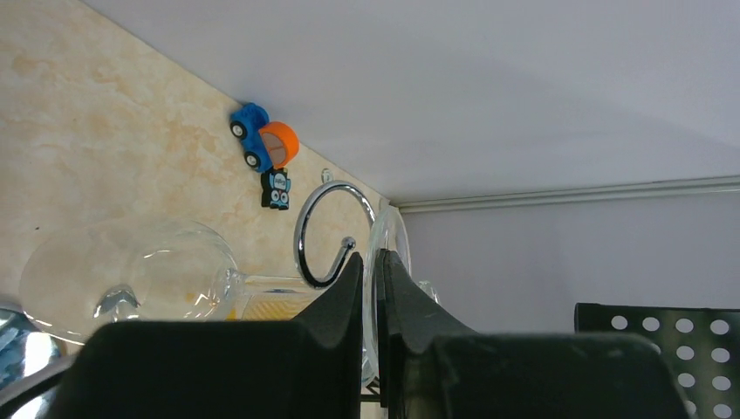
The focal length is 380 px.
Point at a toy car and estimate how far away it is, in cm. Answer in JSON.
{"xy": [268, 139], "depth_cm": 54.9}
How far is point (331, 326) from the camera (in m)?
0.077
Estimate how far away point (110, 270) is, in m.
0.384
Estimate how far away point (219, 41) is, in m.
0.434
